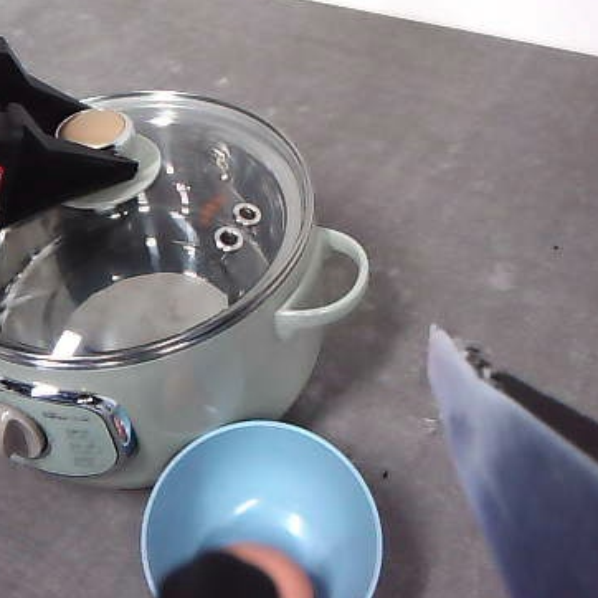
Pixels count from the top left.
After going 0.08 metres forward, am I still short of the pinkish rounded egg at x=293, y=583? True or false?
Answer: True.
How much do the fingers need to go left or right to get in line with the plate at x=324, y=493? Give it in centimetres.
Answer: Right: 6.5 centimetres.
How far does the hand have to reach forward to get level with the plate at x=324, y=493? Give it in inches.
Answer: 8.3 inches.
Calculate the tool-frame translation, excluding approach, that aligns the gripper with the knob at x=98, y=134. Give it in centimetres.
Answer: Left: 5.9 centimetres; down: 3.3 centimetres.
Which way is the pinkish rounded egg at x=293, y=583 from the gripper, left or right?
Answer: Right.
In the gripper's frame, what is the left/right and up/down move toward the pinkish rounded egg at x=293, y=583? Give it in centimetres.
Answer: Right: 4.4 centimetres; down: 23.8 centimetres.
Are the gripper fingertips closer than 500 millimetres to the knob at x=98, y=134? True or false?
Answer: True.
